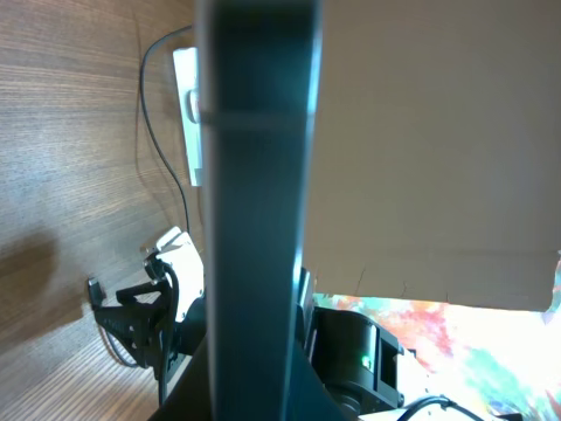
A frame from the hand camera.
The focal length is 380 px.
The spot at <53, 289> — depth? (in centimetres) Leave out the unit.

34.2

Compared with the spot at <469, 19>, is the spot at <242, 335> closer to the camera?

Yes.

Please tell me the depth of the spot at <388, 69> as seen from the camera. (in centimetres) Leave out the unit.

84.8

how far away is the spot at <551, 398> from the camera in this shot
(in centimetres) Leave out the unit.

250.9

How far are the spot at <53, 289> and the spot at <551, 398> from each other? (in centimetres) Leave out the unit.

309.5

